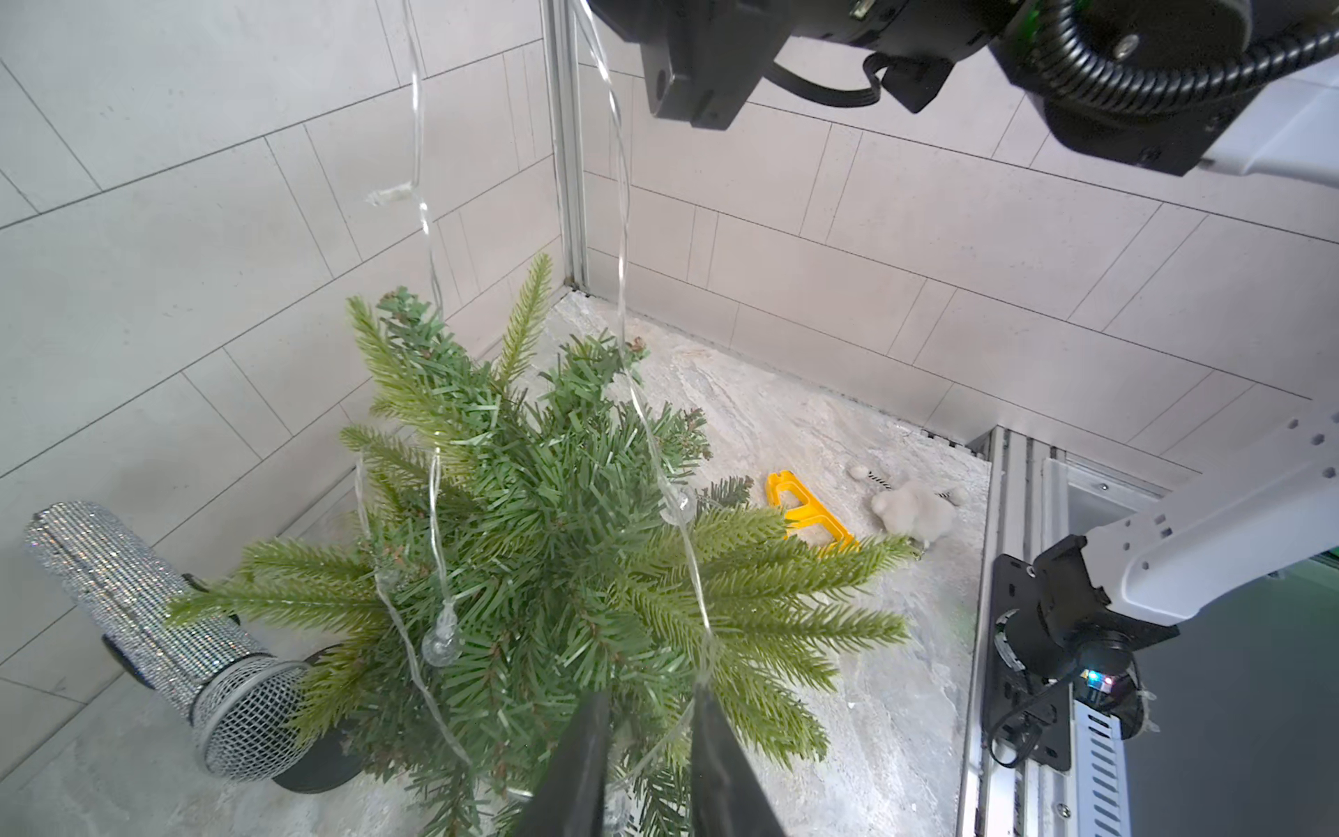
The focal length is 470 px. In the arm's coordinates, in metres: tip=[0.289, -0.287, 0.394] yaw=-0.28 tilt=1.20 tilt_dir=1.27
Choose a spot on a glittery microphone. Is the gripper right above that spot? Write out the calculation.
Glittery microphone: at (202, 664)
Where the gripper would land: below the image
Error right in the image: about -0.215 m
Error up in the image: about 0.050 m
Image right, in the arm's axes = (cos(yaw), sin(yaw)) = (cos(-0.28), sin(-0.28)) = (0.961, -0.276)
Image up, in the arm's axes = (-sin(yaw), cos(yaw)) = (0.276, 0.961)
Move = error right * image right + error up * image up = -0.215 * (0.961, -0.276) + 0.050 * (0.276, 0.961) = (-0.193, 0.107) m
Target = tip + move = (0.289, -0.287) + (-0.193, 0.107) = (0.096, -0.180) m
Distance to move = sqrt((-0.193)^2 + 0.107^2) = 0.221 m
Lined up (within 0.02 m)? 0.221 >= 0.02, so no
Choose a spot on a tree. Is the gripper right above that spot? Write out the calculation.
Tree: at (569, 585)
Where the gripper would land: below the image
Error right in the image: about -0.033 m
Error up in the image: about 0.067 m
Image right, in the arm's axes = (cos(yaw), sin(yaw)) = (cos(-0.28), sin(-0.28)) = (0.961, -0.276)
Image up, in the arm's axes = (-sin(yaw), cos(yaw)) = (0.276, 0.961)
Move = error right * image right + error up * image up = -0.033 * (0.961, -0.276) + 0.067 * (0.276, 0.961) = (-0.013, 0.073) m
Target = tip + move = (0.289, -0.287) + (-0.013, 0.073) = (0.276, -0.214) m
Distance to move = sqrt((-0.013)^2 + 0.073^2) = 0.074 m
Lined up (within 0.02 m)? 0.074 >= 0.02, so no
